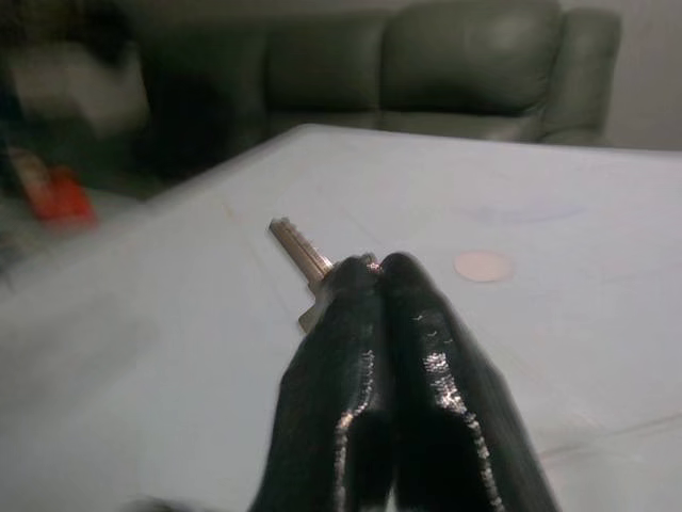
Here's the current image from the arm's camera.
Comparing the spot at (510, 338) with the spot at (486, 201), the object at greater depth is the spot at (486, 201).
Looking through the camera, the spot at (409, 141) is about 0.813 metres away.
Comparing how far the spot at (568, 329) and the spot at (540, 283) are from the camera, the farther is the spot at (540, 283).
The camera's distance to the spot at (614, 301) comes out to 0.297 metres.
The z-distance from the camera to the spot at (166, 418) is 0.236 metres.
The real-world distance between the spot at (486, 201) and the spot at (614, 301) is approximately 0.190 metres.
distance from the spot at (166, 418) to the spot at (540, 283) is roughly 0.268 metres
